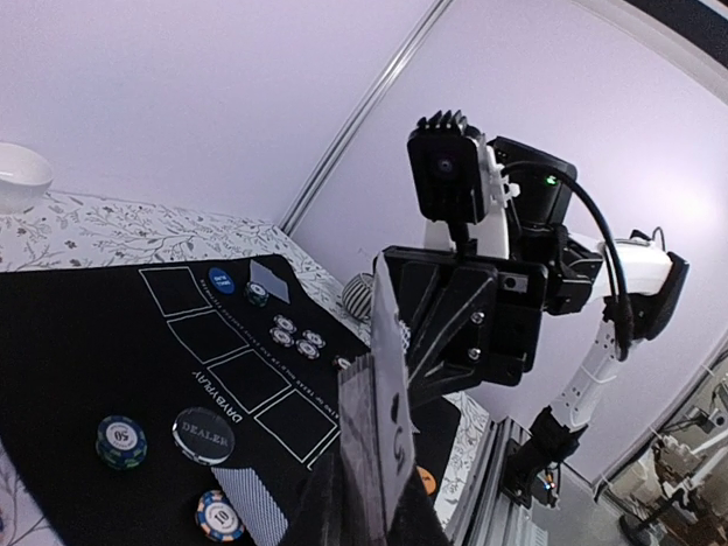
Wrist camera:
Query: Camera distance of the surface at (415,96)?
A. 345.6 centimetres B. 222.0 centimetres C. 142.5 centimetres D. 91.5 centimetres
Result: D
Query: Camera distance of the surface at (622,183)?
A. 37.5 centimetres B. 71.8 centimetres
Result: B
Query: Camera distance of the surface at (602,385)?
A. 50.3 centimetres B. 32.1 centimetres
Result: A
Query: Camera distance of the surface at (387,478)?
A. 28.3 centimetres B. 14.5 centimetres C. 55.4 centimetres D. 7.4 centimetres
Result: D
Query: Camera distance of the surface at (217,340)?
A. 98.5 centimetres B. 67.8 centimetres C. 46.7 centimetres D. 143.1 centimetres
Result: C
